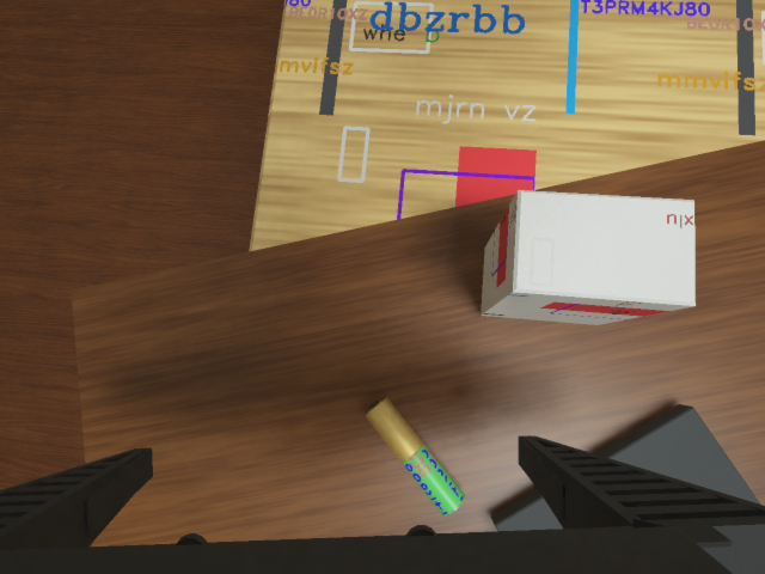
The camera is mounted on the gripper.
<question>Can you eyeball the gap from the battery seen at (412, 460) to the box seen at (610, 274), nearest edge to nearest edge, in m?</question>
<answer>0.047 m</answer>
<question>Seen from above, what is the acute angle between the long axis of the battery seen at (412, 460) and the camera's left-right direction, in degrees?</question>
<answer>51°</answer>
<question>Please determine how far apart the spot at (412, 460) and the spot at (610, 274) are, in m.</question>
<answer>0.092 m</answer>
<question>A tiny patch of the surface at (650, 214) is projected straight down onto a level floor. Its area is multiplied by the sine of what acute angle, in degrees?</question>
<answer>90°</answer>
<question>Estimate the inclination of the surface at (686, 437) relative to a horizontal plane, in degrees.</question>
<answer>0°</answer>
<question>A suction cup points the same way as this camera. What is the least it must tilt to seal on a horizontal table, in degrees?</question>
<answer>10°</answer>
